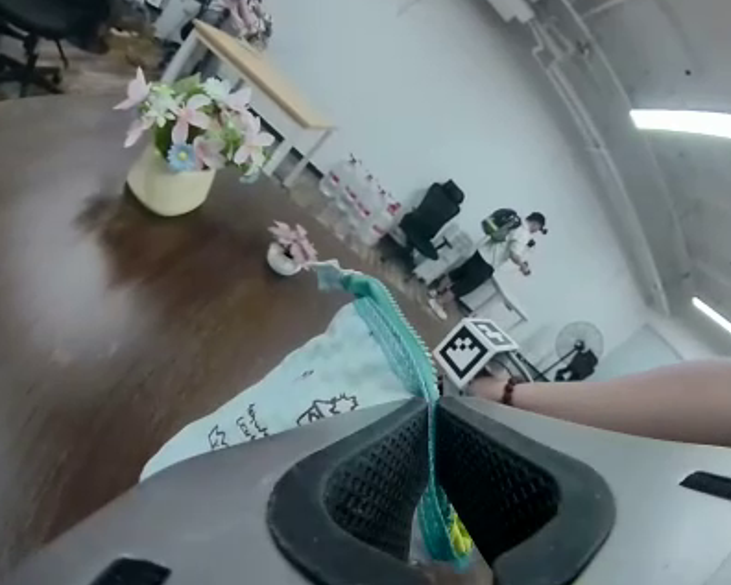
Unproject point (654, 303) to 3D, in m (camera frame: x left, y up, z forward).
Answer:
(-5.597, -0.381, 3.736)

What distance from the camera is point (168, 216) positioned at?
0.380 meters

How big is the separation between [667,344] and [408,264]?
4987 millimetres

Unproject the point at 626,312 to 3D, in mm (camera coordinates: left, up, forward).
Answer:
(-4870, -520, 3898)

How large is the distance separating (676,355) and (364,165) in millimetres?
6007

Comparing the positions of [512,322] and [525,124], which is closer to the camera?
[525,124]

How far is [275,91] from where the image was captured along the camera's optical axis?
53.17 inches

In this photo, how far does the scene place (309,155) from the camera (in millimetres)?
2348

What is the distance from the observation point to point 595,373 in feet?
13.693

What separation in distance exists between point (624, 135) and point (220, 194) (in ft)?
14.363

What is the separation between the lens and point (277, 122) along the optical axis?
3028 mm

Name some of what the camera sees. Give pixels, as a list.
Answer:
- pale printed fabric pencil pouch (281,410)

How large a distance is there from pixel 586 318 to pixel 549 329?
769 millimetres

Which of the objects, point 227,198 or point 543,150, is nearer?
point 227,198

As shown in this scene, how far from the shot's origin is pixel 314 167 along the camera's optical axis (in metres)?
3.221

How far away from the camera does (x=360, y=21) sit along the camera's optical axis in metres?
2.306

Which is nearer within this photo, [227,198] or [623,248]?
[227,198]

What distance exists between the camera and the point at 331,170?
303.7 cm
